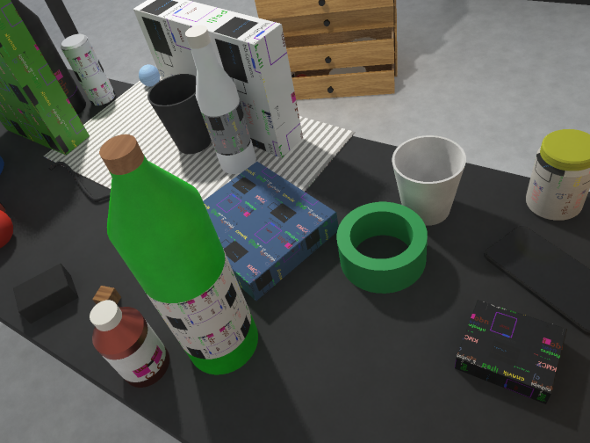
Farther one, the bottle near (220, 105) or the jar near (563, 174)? The more distant is the bottle.
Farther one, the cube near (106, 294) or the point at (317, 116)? The more distant is the point at (317, 116).
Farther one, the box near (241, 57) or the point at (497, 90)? The more distant is the point at (497, 90).
